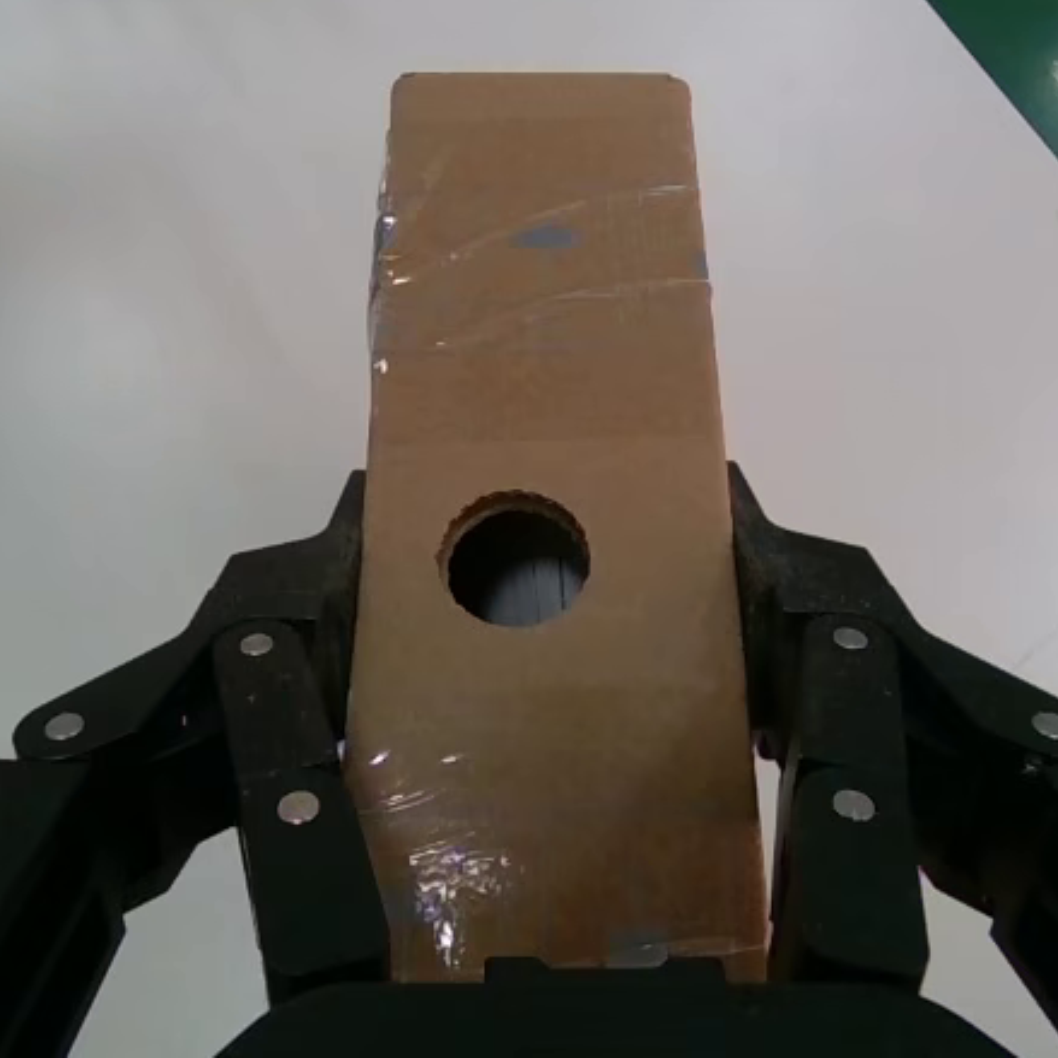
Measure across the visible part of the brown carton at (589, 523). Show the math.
Actual size ≈ 5.0 cm
Edges: (364, 528), (728, 520)
Apparent size = sqrt((728 - 364)^2 + (528 - 520)^2) = 364 px
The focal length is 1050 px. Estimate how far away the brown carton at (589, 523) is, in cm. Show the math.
Distance = focal length * actual size / apparent size = 1050 * 5.0 / 364 = 14.4 cm
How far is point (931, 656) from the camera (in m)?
0.119
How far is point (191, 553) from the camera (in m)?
0.419
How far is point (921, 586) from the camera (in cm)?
38.6
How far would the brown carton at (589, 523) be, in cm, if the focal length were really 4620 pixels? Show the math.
Distance = focal length * actual size / apparent size = 4620 * 5.0 / 364 = 63.5 cm
